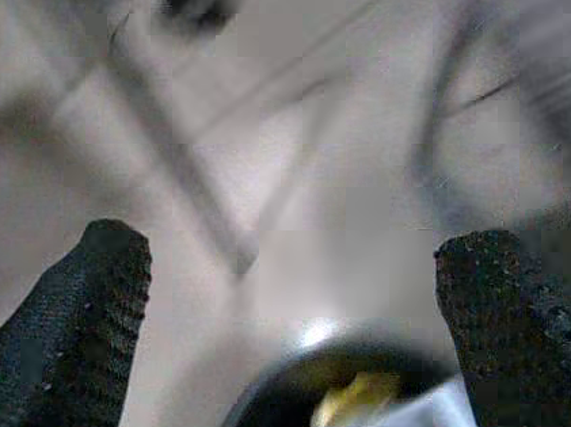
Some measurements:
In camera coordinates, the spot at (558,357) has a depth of 6.8 cm.
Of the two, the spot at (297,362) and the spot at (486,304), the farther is the spot at (297,362).
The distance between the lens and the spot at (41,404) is 6.0 cm.
